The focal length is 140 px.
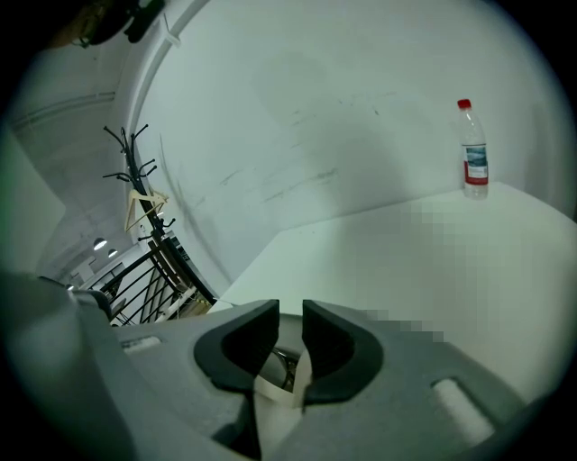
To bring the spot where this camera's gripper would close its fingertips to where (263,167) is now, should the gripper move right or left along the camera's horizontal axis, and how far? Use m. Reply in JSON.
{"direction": "left", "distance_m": 0.085}

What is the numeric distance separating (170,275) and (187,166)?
3248mm

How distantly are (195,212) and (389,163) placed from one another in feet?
3.31

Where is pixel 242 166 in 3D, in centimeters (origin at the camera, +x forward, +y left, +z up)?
(49.6, 18.2, 25.1)

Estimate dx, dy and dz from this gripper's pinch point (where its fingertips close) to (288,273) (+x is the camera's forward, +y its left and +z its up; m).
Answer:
(0.191, -0.005, -0.046)

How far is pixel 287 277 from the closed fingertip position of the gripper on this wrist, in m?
0.19

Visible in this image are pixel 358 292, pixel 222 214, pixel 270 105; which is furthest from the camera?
pixel 222 214

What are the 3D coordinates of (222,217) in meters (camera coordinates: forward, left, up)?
(0.683, 0.355, 0.064)

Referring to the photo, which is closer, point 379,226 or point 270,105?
point 379,226

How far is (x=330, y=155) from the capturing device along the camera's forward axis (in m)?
0.36

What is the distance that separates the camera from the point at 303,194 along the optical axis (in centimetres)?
45.6

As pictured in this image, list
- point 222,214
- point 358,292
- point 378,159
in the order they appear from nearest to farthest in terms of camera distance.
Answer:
point 358,292 < point 378,159 < point 222,214

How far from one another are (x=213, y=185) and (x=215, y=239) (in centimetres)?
35.5

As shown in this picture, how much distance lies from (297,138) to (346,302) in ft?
1.46

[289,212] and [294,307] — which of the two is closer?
[294,307]

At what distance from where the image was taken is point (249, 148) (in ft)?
1.48

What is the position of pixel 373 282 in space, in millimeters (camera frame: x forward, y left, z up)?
(186, -133, -83)

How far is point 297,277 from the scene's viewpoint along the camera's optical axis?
27.4 cm

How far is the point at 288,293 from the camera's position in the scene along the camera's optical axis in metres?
0.24

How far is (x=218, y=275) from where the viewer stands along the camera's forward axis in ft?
3.44

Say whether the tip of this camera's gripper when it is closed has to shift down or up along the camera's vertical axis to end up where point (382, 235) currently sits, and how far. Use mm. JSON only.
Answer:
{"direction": "up", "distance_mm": 40}

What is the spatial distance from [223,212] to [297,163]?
460mm

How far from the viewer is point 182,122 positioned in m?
0.50

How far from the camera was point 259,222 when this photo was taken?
1.943ft

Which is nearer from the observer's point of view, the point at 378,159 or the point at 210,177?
the point at 378,159

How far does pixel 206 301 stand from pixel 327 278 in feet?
7.91

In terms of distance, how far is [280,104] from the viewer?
340mm
